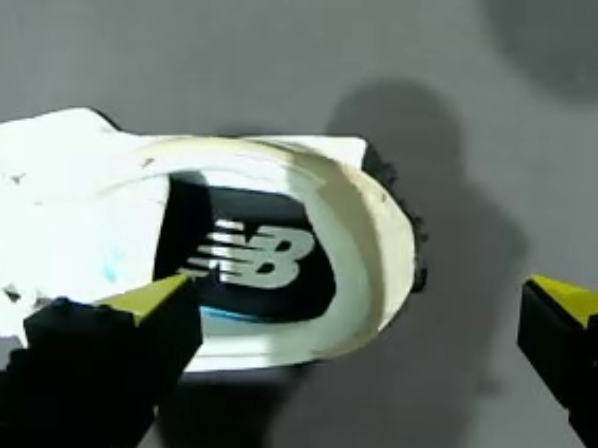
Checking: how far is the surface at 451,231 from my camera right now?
23 centimetres
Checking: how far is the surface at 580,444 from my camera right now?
25 centimetres
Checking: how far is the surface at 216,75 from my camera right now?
23 centimetres
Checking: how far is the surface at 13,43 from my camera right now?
24 centimetres
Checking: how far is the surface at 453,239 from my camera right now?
23 centimetres
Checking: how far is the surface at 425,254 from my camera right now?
23 centimetres
